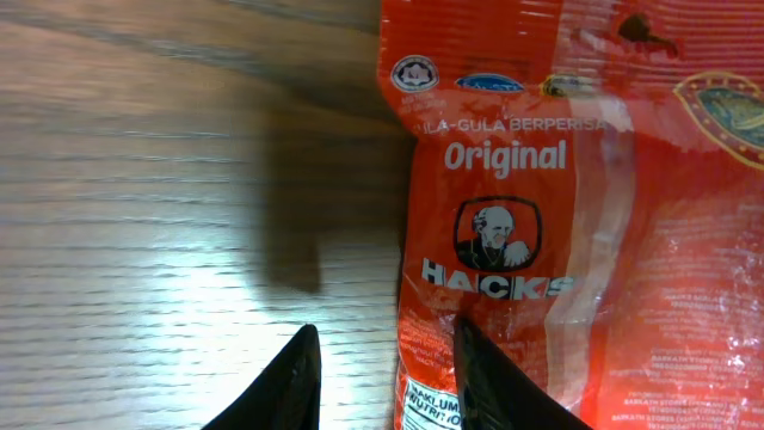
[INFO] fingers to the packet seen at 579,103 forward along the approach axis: 3.1 cm
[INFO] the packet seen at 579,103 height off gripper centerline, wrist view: up by 5.6 cm
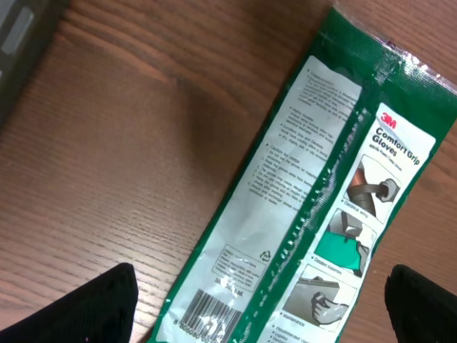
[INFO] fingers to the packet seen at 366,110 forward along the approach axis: 16.9 cm
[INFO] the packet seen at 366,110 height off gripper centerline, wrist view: up by 0.8 cm
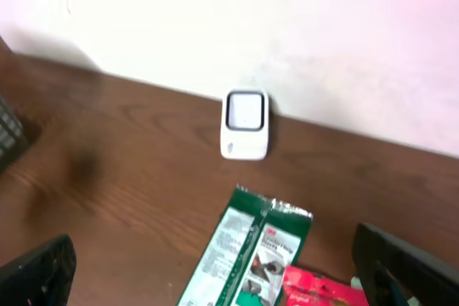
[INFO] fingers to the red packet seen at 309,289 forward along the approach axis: 20.2 cm
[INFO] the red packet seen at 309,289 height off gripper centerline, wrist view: down by 26.7 cm
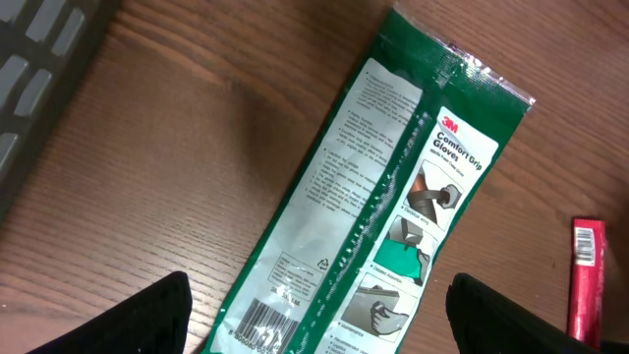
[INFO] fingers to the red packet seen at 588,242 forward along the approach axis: 16.4 cm
